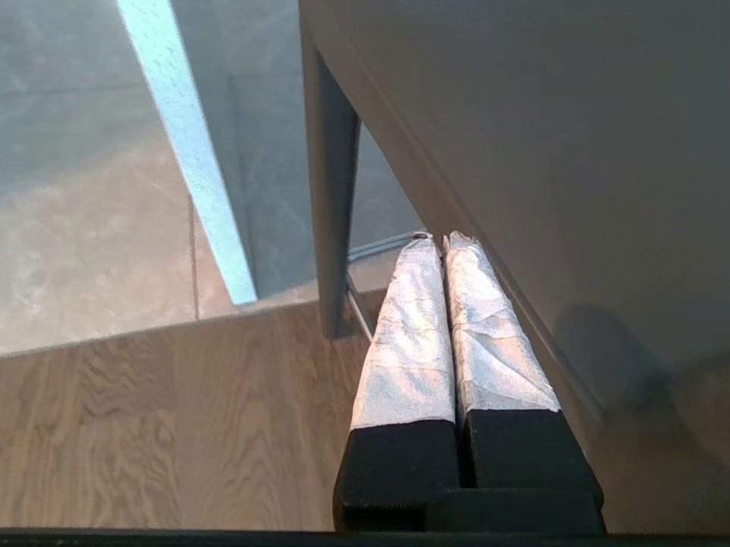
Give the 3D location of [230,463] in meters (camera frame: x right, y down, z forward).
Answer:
(-0.196, 0.279, 0.732)

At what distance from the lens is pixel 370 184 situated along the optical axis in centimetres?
104.7

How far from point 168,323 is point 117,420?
0.168m

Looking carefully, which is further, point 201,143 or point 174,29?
point 201,143

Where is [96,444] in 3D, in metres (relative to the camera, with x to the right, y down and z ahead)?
(-0.391, 0.250, 0.740)

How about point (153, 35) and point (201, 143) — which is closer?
point (153, 35)

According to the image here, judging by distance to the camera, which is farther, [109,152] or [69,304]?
[109,152]

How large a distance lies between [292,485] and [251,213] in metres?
0.512

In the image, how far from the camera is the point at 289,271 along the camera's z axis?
0.911 m

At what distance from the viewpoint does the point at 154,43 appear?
460 millimetres

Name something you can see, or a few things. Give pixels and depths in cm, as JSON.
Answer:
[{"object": "floor", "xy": [99, 433], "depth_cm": 74.7}]

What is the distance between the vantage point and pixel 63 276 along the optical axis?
0.883 metres

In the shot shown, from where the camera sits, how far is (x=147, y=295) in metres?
0.871

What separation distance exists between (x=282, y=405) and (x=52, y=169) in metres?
0.679

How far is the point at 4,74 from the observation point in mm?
1154

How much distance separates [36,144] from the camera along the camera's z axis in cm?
104.7

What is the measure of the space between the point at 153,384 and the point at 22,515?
22.9cm

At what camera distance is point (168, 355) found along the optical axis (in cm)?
81.5
